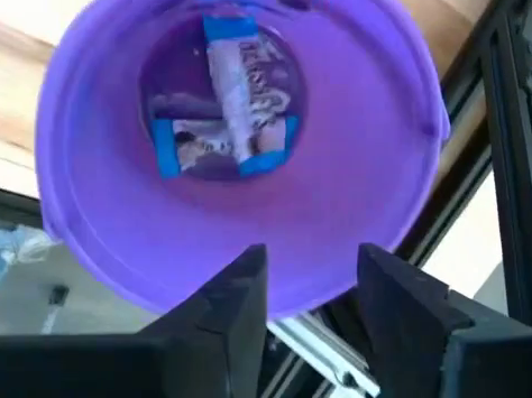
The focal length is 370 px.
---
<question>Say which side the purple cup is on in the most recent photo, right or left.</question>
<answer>Right.</answer>
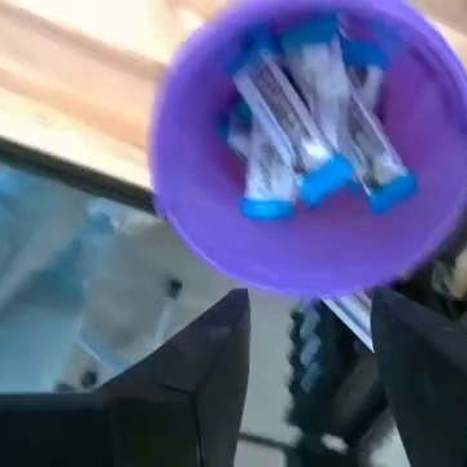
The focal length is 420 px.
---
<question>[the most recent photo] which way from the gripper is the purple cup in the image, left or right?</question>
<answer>Right.</answer>
